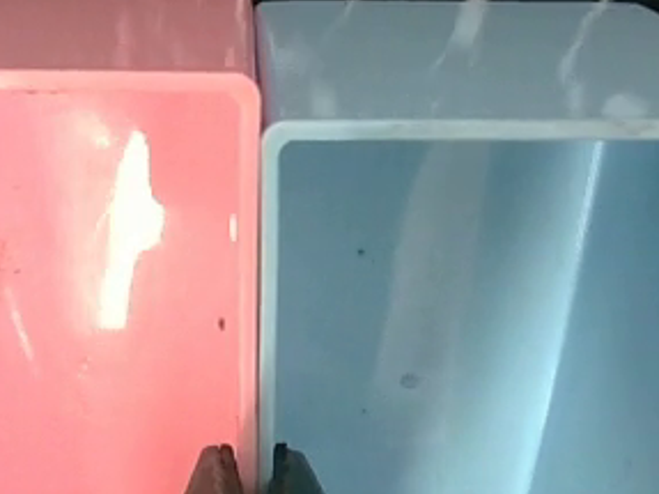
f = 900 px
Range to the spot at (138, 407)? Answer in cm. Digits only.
19.9

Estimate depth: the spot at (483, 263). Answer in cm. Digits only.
19.0

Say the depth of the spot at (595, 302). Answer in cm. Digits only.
18.4

